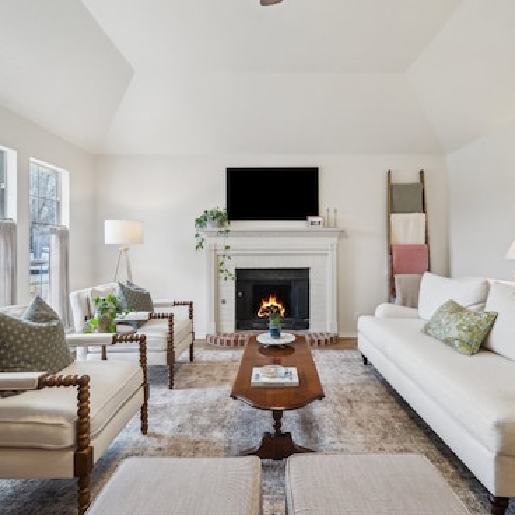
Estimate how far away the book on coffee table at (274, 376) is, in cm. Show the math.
Edges: (250, 376), (298, 376)
True size ≈ 29.1 cm
Size in pixels = 298 - 250 = 48 px
Focal length ≈ 370 px
Distance = focal length * true size / size in pixels = 370 * 29.1 / 48 = 224.3 cm
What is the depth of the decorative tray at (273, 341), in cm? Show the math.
Edges: (256, 340), (296, 339)
True size ≈ 32.6 cm
Size in pixels = sqrt((296 - 256)^2 + (340 - 339)^2) = 40 px
Distance = focal length * true size / size in pixels = 370 * 32.6 / 40 = 301.6 cm
